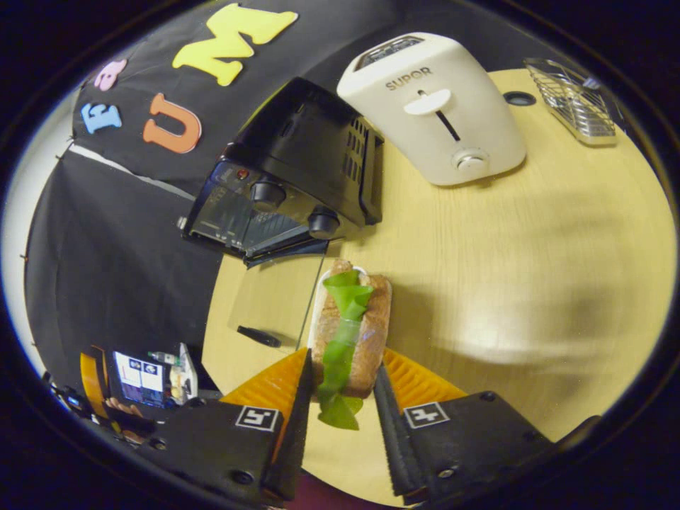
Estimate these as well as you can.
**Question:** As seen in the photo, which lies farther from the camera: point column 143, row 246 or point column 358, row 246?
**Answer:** Point column 143, row 246.

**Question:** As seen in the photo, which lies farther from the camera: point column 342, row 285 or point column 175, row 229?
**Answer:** Point column 175, row 229.

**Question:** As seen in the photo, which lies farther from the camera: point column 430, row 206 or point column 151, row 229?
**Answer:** Point column 151, row 229.

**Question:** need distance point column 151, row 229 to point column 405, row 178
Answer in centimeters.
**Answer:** 130.9 centimeters.

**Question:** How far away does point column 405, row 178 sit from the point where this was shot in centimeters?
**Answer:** 27.3 centimeters.

